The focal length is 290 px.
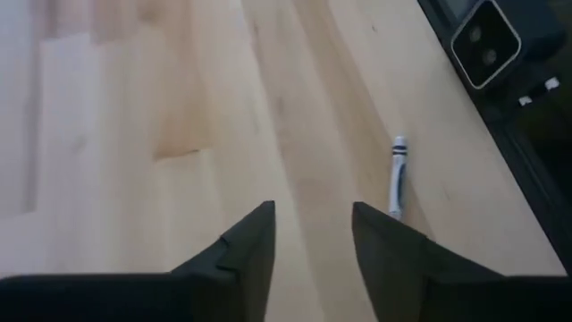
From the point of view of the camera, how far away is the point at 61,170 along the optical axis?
0.210m

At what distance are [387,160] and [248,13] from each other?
0.547 ft

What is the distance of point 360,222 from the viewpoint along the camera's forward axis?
9.4 cm

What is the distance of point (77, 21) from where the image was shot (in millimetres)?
256

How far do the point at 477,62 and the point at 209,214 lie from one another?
7.83 inches

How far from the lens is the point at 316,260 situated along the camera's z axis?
0.575ft

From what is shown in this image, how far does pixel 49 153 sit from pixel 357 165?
0.227 m

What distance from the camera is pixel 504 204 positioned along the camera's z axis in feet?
0.579

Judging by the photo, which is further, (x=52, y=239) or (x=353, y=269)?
(x=52, y=239)

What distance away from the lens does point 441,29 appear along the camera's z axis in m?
0.220

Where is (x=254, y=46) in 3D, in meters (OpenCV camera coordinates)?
(-0.027, -0.093, 0.231)

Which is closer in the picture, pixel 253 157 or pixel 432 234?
pixel 432 234

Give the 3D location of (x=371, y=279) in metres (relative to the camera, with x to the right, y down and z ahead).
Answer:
(0.025, 0.035, 0.087)

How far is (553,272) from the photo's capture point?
0.534 feet

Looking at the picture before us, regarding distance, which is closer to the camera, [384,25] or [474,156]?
[474,156]

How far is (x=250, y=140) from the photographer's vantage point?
0.671 feet

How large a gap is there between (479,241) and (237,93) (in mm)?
188

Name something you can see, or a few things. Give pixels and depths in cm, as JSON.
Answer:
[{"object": "whitish crayon", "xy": [398, 177], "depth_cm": 18.0}]
